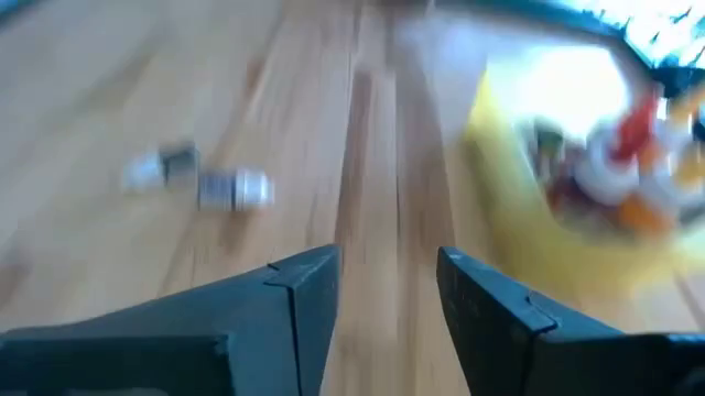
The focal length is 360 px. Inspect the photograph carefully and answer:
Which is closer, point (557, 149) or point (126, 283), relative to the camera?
point (126, 283)

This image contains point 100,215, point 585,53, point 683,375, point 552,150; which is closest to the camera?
point 683,375

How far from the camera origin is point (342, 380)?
0.618ft

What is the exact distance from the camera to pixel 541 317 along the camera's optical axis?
0.063 meters

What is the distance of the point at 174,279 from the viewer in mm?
204

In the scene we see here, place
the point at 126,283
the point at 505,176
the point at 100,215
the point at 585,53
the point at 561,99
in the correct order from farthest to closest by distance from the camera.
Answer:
the point at 585,53 > the point at 561,99 > the point at 505,176 > the point at 100,215 > the point at 126,283

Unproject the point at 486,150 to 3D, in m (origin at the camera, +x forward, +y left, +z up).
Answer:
(0.291, -0.104, 0.040)

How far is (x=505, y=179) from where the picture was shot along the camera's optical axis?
0.848 feet

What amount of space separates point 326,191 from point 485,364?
0.663ft

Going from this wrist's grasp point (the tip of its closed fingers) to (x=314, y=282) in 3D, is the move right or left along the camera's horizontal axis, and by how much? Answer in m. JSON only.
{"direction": "left", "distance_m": 0.021}

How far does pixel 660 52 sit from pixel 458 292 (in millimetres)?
652

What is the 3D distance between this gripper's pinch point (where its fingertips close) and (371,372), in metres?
0.114

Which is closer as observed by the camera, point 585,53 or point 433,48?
point 433,48

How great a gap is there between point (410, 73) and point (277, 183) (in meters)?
0.219

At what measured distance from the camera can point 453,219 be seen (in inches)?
10.75

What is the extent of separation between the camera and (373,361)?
19.7 centimetres

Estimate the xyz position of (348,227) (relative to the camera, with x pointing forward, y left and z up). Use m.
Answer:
(0.250, 0.008, -0.020)

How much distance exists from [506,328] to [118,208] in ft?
0.793

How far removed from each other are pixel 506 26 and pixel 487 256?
0.426 m

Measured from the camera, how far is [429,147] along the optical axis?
0.321 meters

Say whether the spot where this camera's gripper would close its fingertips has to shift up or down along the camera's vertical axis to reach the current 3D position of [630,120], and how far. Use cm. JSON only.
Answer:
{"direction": "up", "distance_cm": 6.4}

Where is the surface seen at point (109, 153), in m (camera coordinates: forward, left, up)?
(0.250, 0.177, 0.032)

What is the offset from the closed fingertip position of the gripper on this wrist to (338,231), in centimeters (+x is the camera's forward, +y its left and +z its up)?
(13.7, 2.5, -0.4)

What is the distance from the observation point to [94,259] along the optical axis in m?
0.203

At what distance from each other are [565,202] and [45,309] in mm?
286

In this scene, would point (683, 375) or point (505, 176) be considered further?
point (505, 176)

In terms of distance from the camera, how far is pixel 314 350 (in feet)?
0.243
